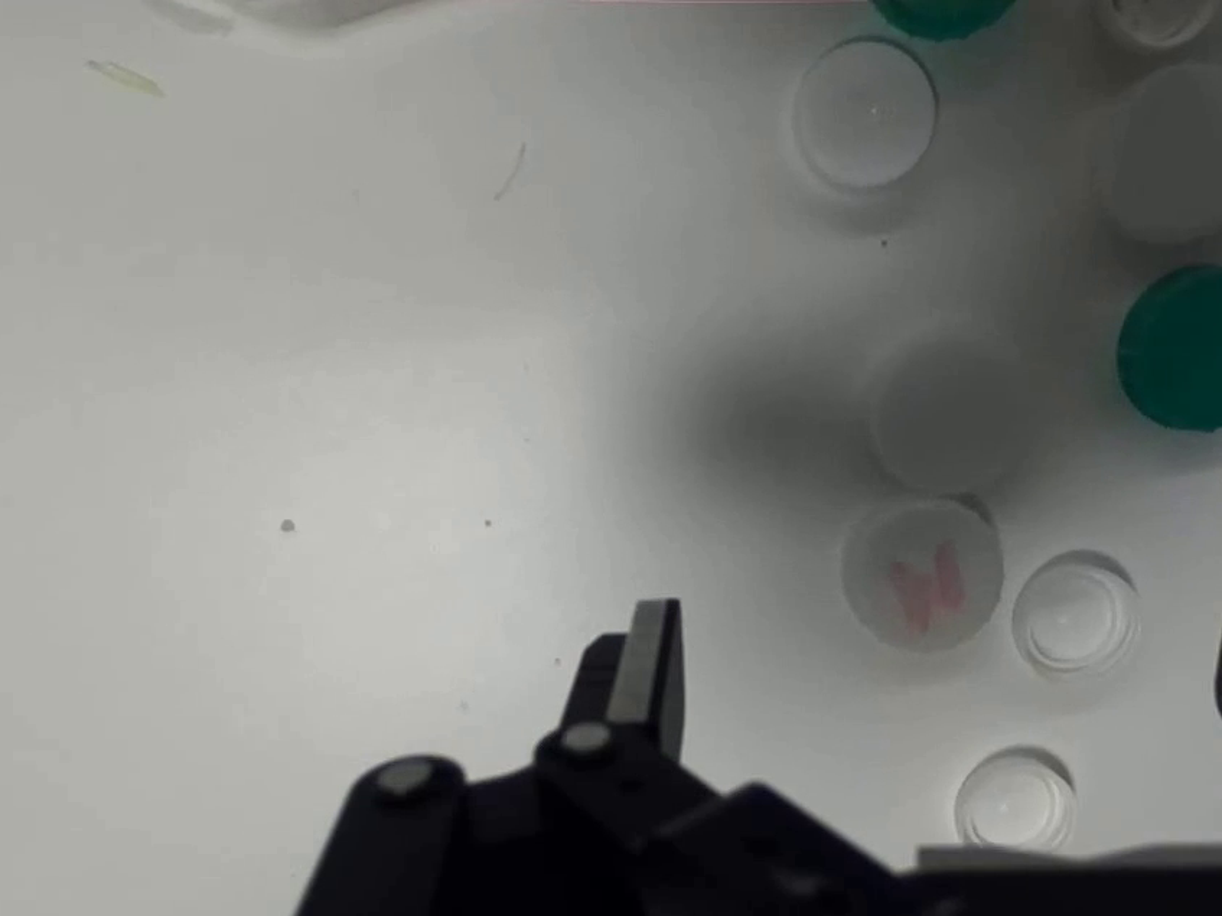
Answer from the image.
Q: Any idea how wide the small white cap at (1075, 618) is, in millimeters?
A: 33mm
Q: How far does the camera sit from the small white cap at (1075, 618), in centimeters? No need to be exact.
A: 26cm
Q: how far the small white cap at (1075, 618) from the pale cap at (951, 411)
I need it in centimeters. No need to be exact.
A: 6cm
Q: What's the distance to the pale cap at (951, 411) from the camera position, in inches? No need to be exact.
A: 9in
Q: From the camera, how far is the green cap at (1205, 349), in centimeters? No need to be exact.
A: 24cm
